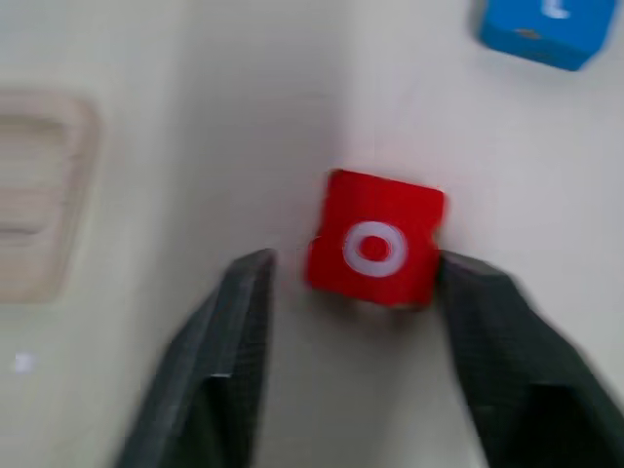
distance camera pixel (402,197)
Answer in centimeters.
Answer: 9.4 cm
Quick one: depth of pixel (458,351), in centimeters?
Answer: 8.3 cm
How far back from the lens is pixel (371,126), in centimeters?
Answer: 10.7 cm
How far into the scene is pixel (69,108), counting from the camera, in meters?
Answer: 0.112 m
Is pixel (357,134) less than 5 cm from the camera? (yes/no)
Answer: no
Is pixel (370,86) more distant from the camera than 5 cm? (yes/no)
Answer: yes
